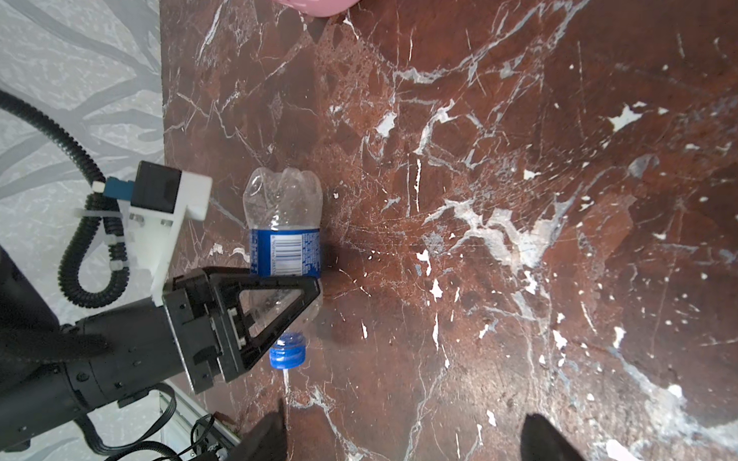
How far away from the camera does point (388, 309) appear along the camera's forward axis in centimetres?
26.7

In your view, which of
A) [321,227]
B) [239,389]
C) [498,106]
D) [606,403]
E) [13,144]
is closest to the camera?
[606,403]

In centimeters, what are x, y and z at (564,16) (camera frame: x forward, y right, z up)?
(17.1, 10.4, 10.6)

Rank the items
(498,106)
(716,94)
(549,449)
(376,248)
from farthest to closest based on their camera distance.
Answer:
(376,248) > (498,106) > (716,94) > (549,449)

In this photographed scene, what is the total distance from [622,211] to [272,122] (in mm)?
338

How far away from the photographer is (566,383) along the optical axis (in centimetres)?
17.4

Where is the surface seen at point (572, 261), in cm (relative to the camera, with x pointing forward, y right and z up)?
(17.1, 10.8, -1.5)

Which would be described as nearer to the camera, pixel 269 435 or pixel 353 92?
pixel 269 435

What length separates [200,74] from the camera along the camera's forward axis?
1.718ft

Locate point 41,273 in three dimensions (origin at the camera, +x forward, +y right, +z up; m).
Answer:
(0.604, -0.531, -0.066)

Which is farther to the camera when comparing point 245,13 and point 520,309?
point 245,13

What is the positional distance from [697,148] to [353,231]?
22.4 cm

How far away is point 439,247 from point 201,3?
20.07 inches

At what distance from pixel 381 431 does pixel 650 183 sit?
247mm

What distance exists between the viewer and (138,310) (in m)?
0.244

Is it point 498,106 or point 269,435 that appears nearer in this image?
point 269,435

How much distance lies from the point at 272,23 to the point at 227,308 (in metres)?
0.293

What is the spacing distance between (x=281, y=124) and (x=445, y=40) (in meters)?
0.205

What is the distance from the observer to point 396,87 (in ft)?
0.837

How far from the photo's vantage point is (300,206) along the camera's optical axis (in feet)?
0.892

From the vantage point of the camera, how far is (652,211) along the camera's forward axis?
146mm

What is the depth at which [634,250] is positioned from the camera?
151mm

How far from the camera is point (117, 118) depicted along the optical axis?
2.201 ft
